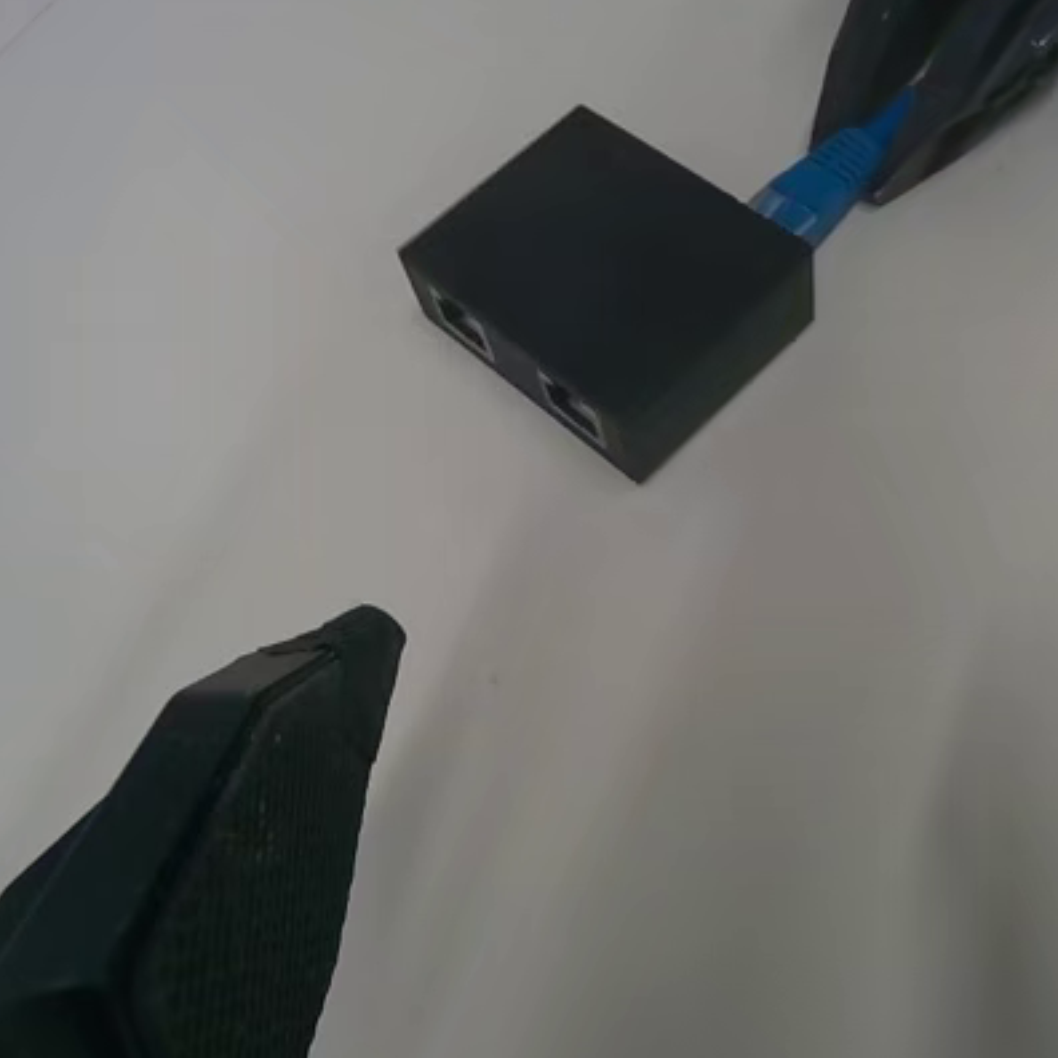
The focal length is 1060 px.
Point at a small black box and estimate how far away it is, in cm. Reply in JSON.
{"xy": [610, 281], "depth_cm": 17.3}
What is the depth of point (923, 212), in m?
0.191
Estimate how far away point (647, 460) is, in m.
0.172
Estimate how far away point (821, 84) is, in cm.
20.6
